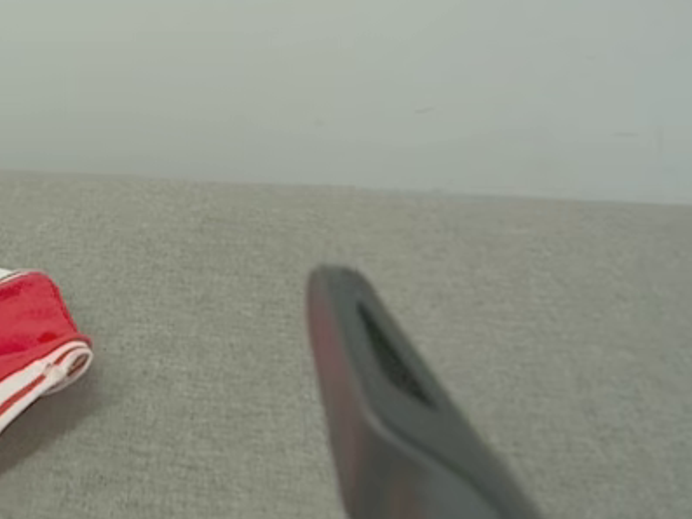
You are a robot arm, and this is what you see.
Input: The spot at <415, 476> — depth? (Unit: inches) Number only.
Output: 3.2
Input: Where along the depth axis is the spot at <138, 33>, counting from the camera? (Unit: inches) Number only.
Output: 22.9
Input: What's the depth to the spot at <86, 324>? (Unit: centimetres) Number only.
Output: 33.9
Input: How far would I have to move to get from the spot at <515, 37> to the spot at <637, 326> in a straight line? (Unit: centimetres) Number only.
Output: 27.7
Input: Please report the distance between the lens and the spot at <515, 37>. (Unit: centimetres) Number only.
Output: 60.7
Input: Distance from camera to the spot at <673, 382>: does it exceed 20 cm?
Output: yep
